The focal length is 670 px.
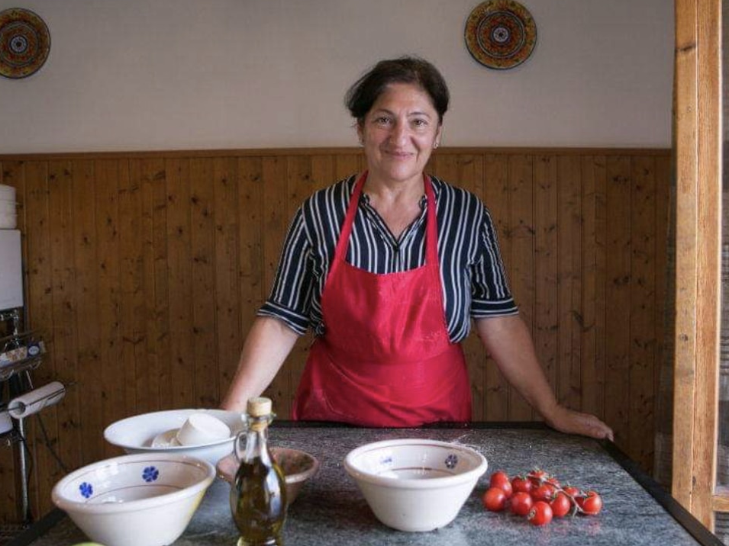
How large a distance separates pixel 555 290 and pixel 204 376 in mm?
1773

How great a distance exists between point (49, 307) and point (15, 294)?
0.18m

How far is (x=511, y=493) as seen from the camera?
39.0 inches

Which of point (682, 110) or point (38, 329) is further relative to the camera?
point (38, 329)

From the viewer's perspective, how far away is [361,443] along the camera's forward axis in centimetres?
130

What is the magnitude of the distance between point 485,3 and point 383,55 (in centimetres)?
53

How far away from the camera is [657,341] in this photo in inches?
125

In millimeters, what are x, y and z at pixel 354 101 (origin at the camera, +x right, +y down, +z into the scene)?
(-25, -438, 1715)

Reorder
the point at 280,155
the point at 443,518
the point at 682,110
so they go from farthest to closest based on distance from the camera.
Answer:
the point at 280,155, the point at 682,110, the point at 443,518

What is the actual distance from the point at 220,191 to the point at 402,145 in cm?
185

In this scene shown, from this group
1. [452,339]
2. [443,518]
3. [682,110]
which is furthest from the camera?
[452,339]

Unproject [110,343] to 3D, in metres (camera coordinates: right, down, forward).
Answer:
(-1.28, 0.36, 3.40)

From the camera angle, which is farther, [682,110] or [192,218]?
[192,218]

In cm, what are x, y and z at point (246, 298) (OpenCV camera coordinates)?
(-58, 13, 332)

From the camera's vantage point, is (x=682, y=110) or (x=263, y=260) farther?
(x=263, y=260)

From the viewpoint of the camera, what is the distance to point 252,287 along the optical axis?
3.31 meters

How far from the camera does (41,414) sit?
11.2 ft

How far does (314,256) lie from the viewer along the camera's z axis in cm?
174

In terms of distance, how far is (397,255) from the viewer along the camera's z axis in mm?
1714

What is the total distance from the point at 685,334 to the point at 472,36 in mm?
2254

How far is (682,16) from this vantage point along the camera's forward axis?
1273mm

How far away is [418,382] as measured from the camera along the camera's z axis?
1.72 meters

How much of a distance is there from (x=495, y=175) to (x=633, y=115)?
2.33 feet
